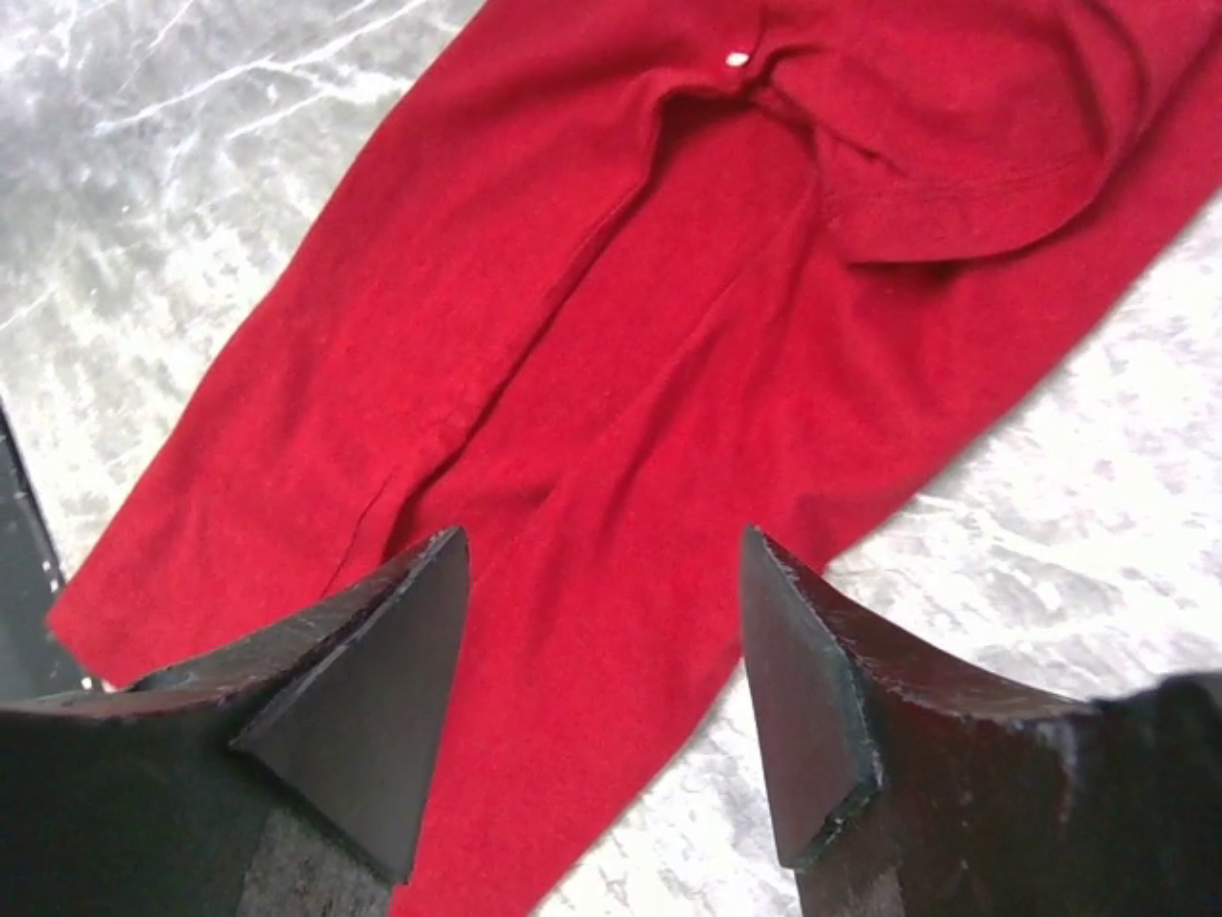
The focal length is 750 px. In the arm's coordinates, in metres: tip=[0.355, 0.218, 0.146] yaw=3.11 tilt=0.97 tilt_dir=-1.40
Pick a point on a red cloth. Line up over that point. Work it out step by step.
Red cloth: pixel (634, 297)
Where the gripper would land: (710, 530)
Offset right in the image ~ -0.029 m
Offset up in the image ~ 0.086 m
Image right, in the arm's axes = (cos(yaw), sin(yaw)) = (cos(3.11), sin(3.11)) = (-1.000, 0.032)
Image up, in the arm's axes = (-sin(yaw), cos(yaw)) = (-0.032, -1.000)
Move = offset right * image right + offset up * image up = -0.029 * (-1.000, 0.032) + 0.086 * (-0.032, -1.000) = (0.026, -0.087) m
Target = tip + move = (0.355, 0.218) + (0.026, -0.087) = (0.381, 0.131) m
Length of the move = sqrt(0.026**2 + (-0.087)**2) = 0.091 m
Lined up already (within 0.02 m)? 0.091 >= 0.02, so no
